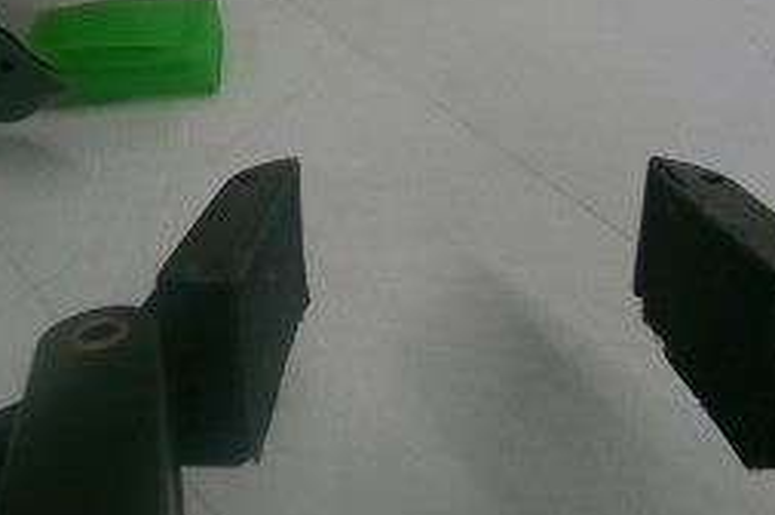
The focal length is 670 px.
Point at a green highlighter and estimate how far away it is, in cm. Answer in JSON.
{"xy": [136, 47], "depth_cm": 15.3}
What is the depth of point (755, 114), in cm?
16.4
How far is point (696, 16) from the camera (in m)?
0.18
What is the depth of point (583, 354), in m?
0.13
